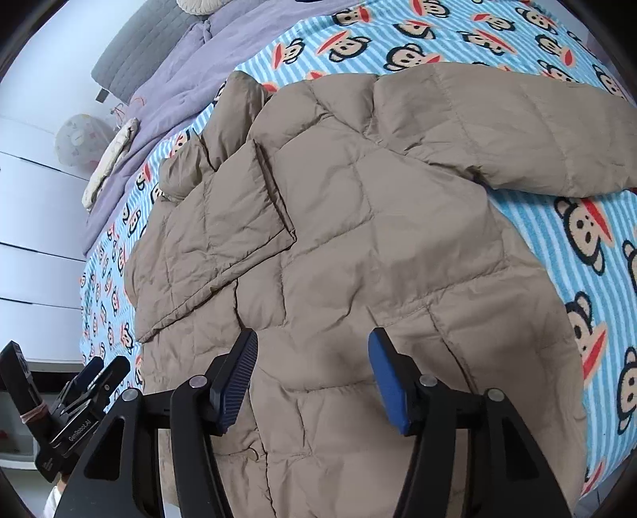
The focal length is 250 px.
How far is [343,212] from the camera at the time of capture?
0.19m

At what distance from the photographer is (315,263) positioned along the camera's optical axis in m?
0.20

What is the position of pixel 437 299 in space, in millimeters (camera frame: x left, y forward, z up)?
(-87, 153, -19)

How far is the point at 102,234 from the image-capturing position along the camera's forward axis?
2.091 feet

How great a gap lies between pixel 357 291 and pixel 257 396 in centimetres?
13.1

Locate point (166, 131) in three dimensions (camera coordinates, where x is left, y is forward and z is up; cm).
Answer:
(38.9, 49.0, 37.6)

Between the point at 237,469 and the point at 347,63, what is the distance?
50.3 centimetres

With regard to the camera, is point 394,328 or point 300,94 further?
point 300,94

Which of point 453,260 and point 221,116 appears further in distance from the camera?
point 221,116

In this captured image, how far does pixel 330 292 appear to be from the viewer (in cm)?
18.9

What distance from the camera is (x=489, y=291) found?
0.442 feet

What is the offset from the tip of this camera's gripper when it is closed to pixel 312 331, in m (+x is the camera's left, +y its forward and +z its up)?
(0.001, 0.062, -0.011)

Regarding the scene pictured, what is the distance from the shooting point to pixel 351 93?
196 mm

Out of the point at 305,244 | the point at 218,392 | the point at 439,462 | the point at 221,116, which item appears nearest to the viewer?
the point at 439,462

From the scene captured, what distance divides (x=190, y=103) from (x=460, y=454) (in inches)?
28.61

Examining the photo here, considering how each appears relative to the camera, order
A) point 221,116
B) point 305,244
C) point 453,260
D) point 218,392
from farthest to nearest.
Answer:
1. point 221,116
2. point 305,244
3. point 453,260
4. point 218,392

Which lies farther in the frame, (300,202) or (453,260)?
(300,202)

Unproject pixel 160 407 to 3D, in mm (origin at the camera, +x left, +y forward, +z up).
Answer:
(52, 63, -47)

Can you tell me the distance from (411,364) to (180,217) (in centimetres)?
32.1

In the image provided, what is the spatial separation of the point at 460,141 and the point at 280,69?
0.33 m

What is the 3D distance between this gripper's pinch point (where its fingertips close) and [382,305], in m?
0.07

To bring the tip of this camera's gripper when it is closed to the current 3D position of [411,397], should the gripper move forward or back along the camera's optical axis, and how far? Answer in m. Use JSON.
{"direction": "back", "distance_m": 0.062}

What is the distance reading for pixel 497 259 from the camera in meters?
0.14

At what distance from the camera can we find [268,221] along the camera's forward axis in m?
0.23

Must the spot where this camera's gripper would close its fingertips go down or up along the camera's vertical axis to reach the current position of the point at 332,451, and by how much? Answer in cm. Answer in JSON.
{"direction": "down", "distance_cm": 9.9}

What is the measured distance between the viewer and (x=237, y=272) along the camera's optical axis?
9.78 inches

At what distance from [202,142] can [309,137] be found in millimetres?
171
